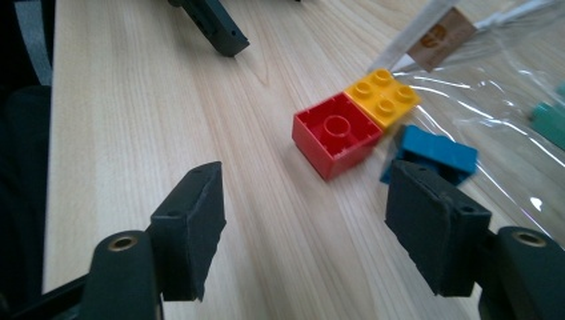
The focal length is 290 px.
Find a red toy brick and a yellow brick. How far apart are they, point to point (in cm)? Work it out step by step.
Red toy brick: at (336, 135), depth ≈ 13.7 cm
Yellow brick: at (385, 98), depth ≈ 15.6 cm
Offset across the image ≈ 3.7 cm
Depth offset = 15.6 − 13.7 = 1.9 cm
Straight-line distance = √(offset across the image² + depth offset²) = √(3.7² + 1.9²) = 4.2 cm
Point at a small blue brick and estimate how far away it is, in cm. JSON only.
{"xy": [423, 148], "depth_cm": 12.5}
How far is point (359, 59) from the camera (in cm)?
20.1
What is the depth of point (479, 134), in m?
0.17
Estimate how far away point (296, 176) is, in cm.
15.0
